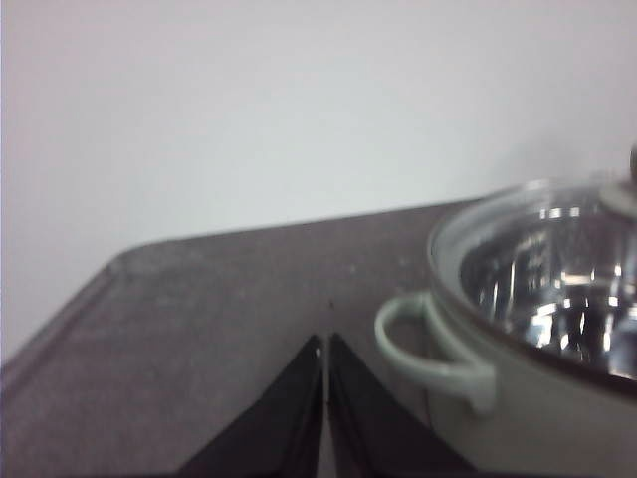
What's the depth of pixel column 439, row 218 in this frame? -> 71.0 cm
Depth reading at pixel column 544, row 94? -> 70.8 cm
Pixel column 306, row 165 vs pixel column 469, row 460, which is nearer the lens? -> pixel column 469, row 460
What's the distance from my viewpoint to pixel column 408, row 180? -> 75.5 cm
